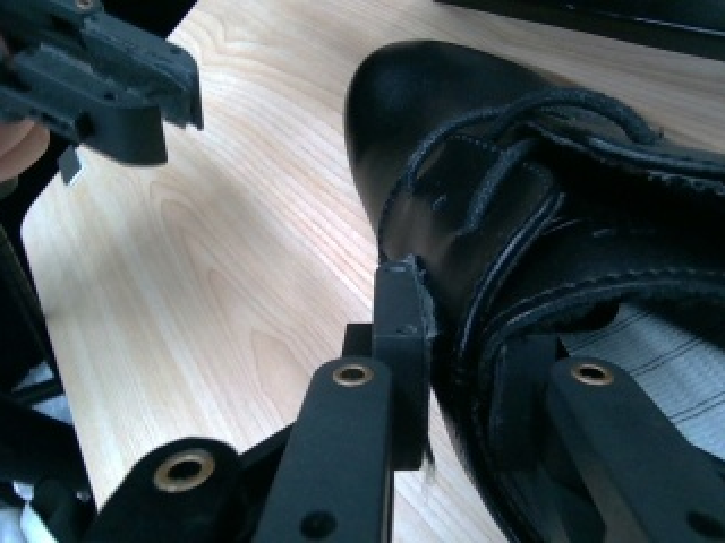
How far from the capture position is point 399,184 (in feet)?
0.492

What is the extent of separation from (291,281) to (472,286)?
6.94 inches

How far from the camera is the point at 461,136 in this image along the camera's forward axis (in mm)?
127

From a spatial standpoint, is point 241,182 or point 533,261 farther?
point 241,182

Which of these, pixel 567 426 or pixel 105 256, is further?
pixel 105 256

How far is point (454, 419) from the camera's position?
0.086m

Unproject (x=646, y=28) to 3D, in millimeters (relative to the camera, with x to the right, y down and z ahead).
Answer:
(115, -99, 189)

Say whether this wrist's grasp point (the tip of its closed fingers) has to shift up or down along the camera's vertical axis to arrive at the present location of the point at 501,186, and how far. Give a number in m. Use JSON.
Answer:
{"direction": "up", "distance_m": 0.025}

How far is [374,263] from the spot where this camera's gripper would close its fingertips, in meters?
0.117

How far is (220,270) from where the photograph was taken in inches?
11.28

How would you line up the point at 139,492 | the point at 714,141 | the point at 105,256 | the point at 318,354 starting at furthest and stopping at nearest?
the point at 105,256, the point at 318,354, the point at 714,141, the point at 139,492

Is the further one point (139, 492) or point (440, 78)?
point (440, 78)

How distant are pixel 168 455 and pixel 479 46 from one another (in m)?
0.242

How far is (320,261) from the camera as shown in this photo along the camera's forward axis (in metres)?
0.247

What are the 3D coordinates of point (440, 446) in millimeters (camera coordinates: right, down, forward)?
(29, 65, 179)

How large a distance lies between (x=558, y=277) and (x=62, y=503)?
0.348m

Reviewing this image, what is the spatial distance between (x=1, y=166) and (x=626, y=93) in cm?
25.9

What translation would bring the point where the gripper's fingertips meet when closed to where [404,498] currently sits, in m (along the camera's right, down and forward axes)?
(-0.002, 0.075, 0.067)

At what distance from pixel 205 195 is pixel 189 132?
71 millimetres

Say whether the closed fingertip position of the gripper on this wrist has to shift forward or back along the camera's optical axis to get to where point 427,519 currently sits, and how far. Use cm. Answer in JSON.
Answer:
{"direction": "forward", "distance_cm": 6.0}

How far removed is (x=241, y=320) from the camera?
26.2 cm

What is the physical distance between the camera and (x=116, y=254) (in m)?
0.355

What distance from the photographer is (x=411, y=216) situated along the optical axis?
134 mm

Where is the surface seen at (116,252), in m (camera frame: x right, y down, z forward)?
(-0.170, -0.013, 0.356)

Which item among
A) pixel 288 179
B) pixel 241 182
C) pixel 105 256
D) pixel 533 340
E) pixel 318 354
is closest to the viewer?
pixel 533 340

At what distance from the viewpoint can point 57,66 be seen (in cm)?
14.8

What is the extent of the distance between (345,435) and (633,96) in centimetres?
19.2
